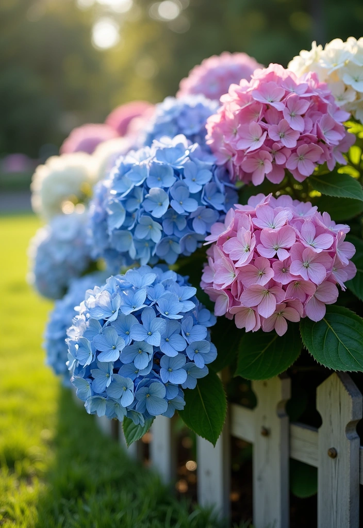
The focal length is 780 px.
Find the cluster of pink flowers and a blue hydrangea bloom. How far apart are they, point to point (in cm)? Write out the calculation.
Cluster of pink flowers: pixel (276, 263), depth: about 83.9 cm
Blue hydrangea bloom: pixel (139, 344), depth: about 84.9 cm
Gap across the image: about 17.3 cm
Depth gap = 84.9 - 83.9 = 1.0 cm
Distance = sqrt(gap across the image^2 + depth gap^2) = sqrt(17.3^2 + 1.0^2) = 17.3 cm
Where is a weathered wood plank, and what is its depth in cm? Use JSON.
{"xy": [214, 472], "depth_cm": 112.9}
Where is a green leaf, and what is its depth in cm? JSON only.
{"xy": [205, 408], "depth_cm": 90.7}
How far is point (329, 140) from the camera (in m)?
0.93
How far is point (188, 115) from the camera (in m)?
1.13
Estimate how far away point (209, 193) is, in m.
0.97
